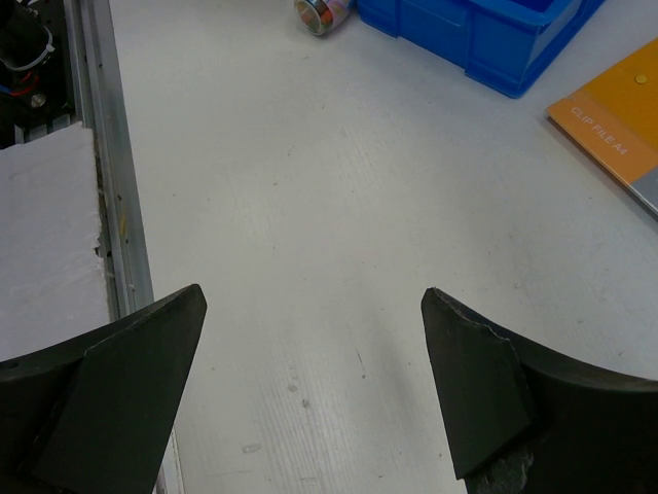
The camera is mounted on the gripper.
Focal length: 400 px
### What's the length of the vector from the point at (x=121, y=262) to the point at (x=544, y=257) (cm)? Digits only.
36.6

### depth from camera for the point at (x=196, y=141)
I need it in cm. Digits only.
40.2

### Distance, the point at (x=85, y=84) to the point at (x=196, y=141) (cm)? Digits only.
19.7

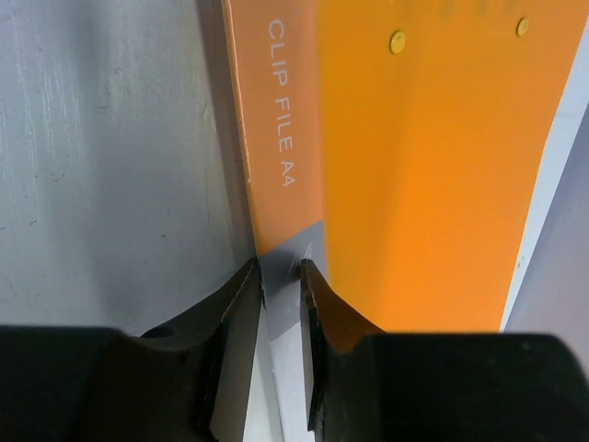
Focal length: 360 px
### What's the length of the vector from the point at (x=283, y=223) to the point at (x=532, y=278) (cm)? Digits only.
31.6

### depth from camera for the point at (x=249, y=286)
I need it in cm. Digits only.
12.0

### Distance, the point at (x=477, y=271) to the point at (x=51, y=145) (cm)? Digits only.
26.8

